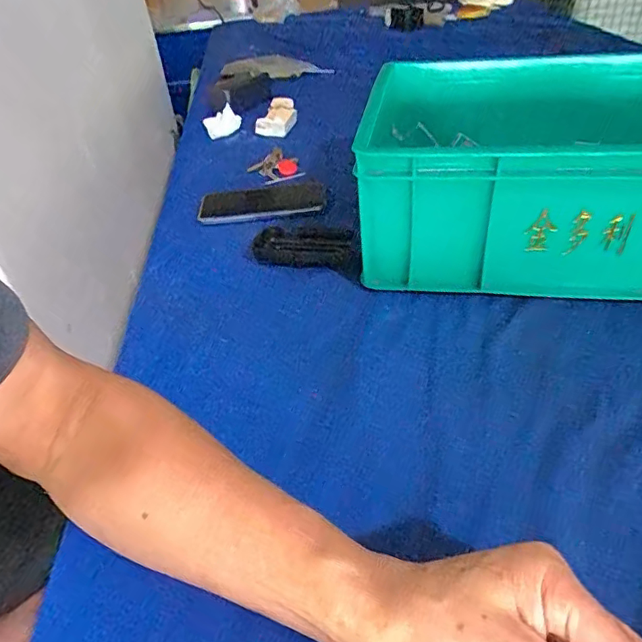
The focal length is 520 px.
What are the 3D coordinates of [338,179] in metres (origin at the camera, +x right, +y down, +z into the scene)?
(0.044, -0.361, 1.330)

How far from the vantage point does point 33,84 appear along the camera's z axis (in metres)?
1.389

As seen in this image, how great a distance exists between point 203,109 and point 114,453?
0.847 m

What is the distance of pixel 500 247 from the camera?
48.2cm

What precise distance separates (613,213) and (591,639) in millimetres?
337

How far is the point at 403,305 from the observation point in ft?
1.731

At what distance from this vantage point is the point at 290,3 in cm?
178.1

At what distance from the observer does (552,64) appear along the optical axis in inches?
24.26

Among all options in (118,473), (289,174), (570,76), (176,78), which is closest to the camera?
(118,473)

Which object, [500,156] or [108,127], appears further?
[108,127]

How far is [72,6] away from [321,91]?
83.8 cm

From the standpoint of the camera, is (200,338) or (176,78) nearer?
(200,338)

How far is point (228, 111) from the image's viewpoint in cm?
92.7

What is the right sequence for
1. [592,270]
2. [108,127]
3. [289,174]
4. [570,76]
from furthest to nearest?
[108,127]
[289,174]
[570,76]
[592,270]

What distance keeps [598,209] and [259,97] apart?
2.541 feet

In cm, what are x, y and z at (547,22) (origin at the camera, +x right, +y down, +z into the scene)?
(60.2, -79.5, 138.5)

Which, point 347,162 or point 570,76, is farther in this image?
point 347,162

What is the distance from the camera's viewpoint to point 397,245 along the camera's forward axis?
498 millimetres

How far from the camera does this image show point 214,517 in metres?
0.288

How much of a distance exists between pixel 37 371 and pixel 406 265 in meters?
0.333

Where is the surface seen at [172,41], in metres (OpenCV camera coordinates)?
(-0.541, -1.018, 1.902)

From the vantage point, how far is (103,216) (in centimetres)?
142.8

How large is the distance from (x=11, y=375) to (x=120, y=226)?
1260mm
